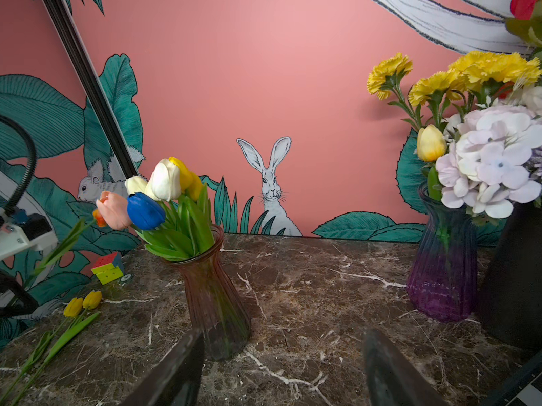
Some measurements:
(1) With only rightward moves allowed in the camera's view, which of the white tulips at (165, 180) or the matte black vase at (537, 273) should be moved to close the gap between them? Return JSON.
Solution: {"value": "the white tulips"}
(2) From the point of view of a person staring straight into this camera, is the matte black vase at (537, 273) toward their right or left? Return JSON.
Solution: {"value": "left"}
